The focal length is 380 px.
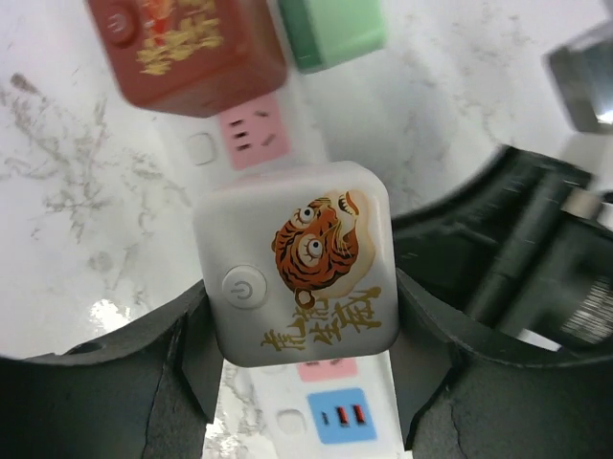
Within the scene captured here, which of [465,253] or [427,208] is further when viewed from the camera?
[427,208]

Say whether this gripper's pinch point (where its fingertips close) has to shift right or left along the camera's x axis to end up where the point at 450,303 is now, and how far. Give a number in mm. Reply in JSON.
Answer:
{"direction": "right", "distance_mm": 66}

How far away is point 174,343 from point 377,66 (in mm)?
238

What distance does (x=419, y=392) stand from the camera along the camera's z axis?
0.337 feet

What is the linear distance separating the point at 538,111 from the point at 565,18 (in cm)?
8.1

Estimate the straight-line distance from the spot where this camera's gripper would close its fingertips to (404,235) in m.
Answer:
0.054

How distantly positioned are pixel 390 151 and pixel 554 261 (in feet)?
0.484

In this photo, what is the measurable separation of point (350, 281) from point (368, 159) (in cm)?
17.3

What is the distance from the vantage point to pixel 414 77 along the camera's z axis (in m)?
0.271

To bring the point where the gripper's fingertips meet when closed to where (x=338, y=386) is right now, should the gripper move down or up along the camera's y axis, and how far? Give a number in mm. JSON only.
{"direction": "down", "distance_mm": 70}

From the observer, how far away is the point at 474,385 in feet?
0.221

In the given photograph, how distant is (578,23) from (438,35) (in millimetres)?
139

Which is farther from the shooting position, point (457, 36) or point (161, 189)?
point (457, 36)

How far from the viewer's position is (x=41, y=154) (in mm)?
208

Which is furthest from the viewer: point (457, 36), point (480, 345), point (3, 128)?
point (457, 36)

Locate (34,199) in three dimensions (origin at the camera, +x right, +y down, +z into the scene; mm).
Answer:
(-156, -18, 209)

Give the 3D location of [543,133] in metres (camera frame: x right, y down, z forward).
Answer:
(0.191, -0.081, 0.307)

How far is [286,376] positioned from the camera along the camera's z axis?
0.723 feet

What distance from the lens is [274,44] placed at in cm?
16.2

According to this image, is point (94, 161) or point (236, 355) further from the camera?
point (94, 161)

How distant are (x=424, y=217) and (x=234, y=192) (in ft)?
0.378

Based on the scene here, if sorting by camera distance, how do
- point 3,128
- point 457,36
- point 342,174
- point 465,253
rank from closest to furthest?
point 342,174
point 465,253
point 3,128
point 457,36

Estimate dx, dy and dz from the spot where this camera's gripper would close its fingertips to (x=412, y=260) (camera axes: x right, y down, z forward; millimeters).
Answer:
(48, -5, 26)

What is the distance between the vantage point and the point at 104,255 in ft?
0.723

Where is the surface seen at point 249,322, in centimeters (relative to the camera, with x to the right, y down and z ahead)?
(-1.8, 2.7, 10.9)

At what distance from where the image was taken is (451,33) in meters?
0.278

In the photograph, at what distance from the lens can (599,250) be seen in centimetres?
14.7
